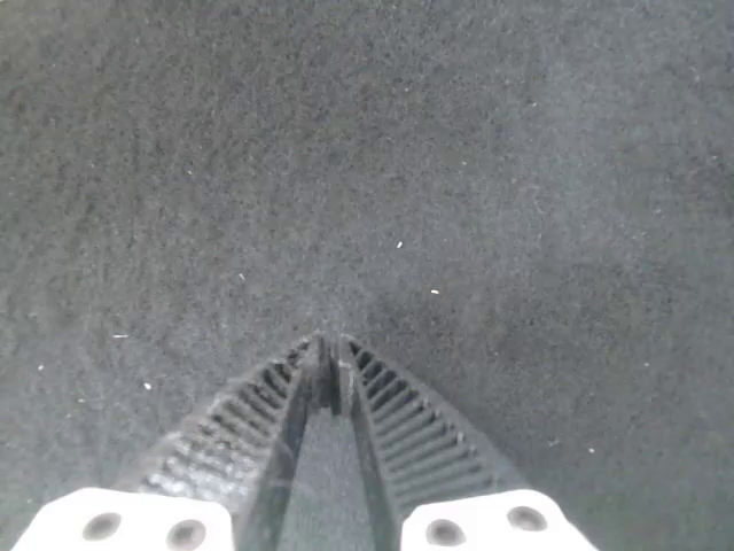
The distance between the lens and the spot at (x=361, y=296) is 15.1 centimeters.
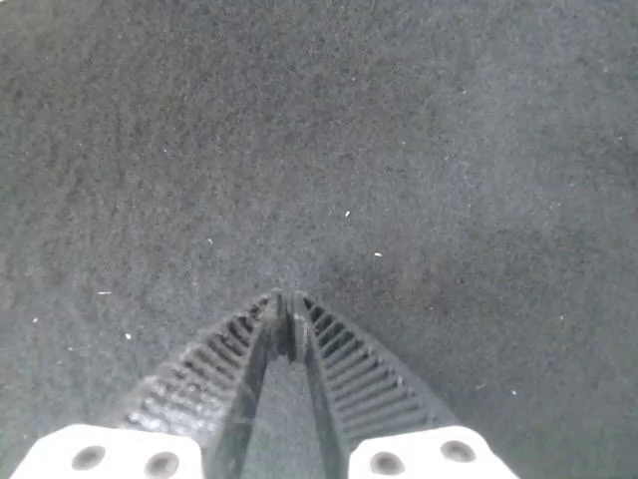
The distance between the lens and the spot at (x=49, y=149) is 15.8 centimeters.
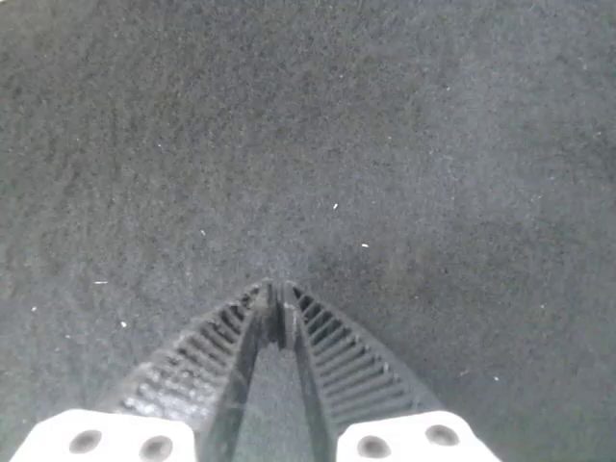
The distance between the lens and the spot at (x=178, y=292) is 15.2 centimeters.
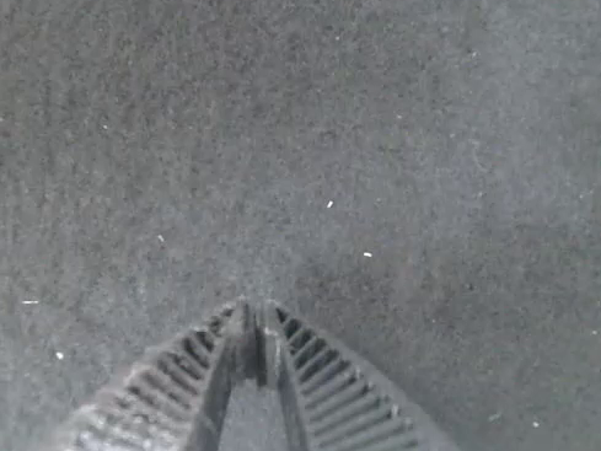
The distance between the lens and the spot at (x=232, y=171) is 15.3 centimeters.
